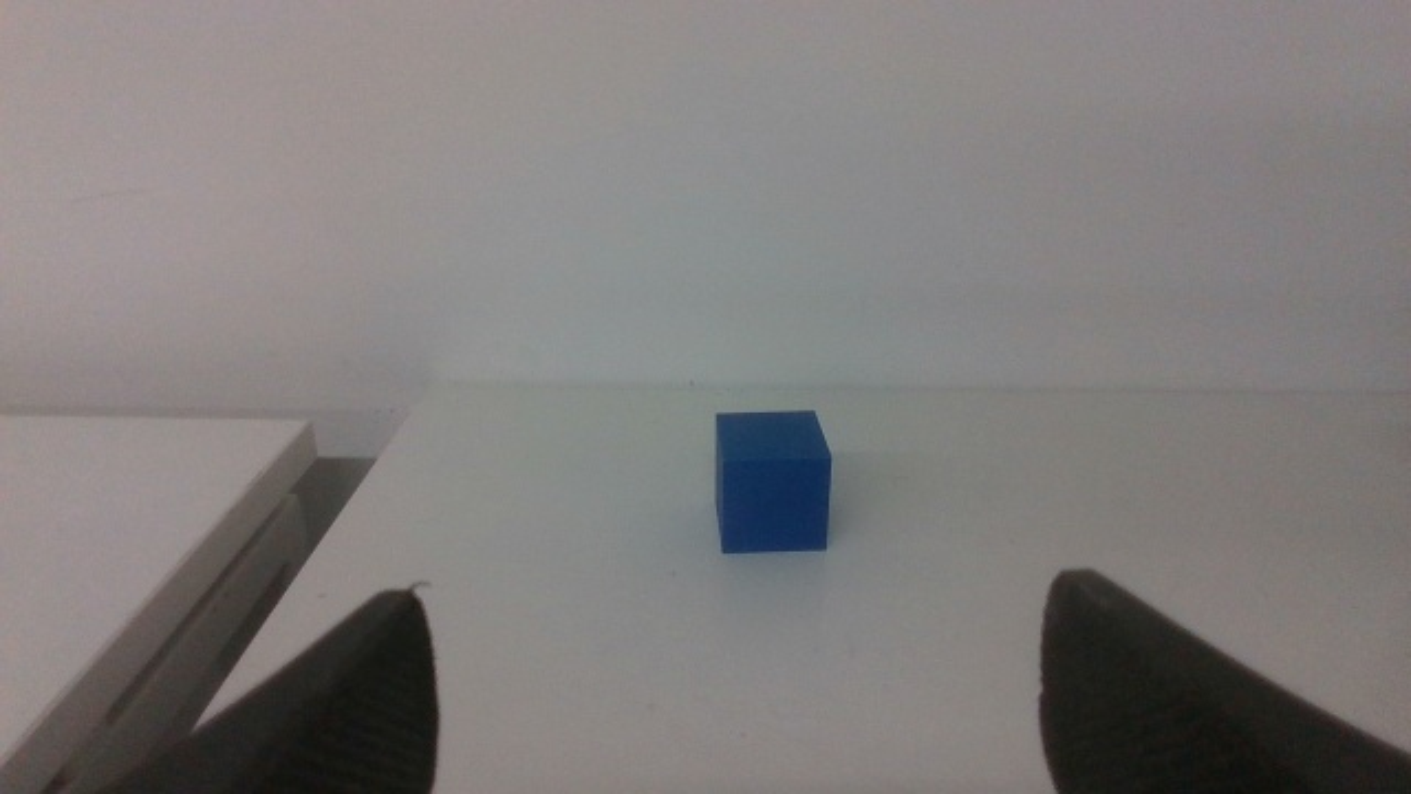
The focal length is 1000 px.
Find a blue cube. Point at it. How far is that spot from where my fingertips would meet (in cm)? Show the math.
Where the fingertips would meet: pixel (738, 657), depth ≈ 11.9 cm
Blue cube: pixel (772, 448), depth ≈ 44.9 cm
Ahead = object depth - fingertip depth = 44.9 - 11.9 = 33.0 cm
Right of the fingertips ≈ 2.7 cm
Down from the fingertips ≈ -0.8 cm
Total distance = sqrt(ahead^2 + right^2 + down^2) = sqrt(33.0^2 + 2.7^2 + (-0.8)^2) = 33.1 cm
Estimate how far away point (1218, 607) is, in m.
0.432
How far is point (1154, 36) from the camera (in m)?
0.542
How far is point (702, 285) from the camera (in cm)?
60.9
